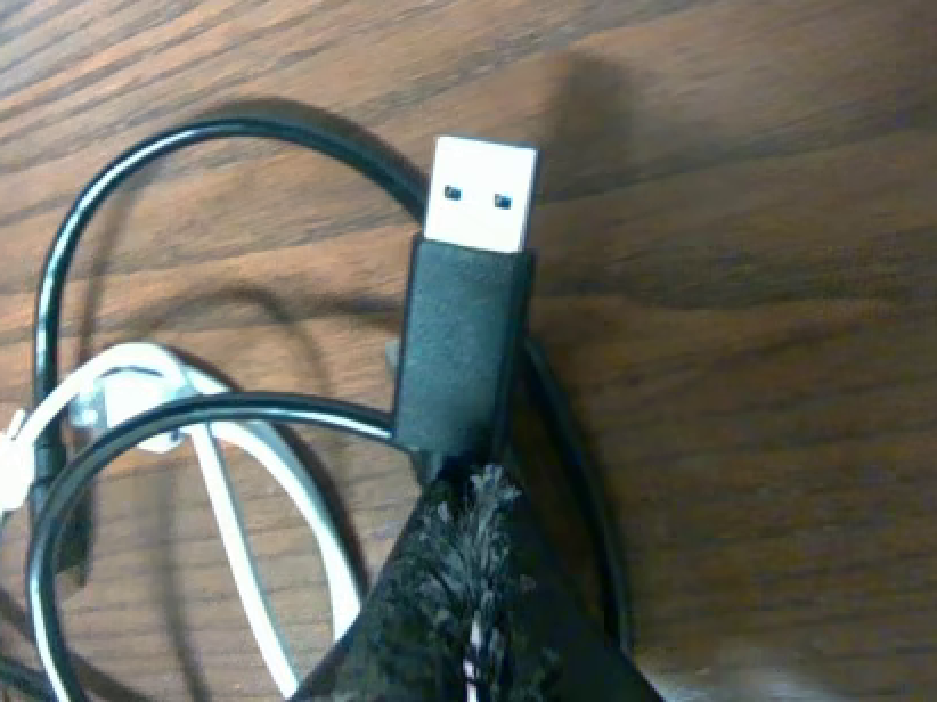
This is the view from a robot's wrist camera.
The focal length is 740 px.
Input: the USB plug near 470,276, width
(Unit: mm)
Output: roughly 14 millimetres
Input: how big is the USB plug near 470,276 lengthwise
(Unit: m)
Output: roughly 0.039 metres
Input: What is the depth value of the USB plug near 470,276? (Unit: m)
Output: roughly 0.088 metres
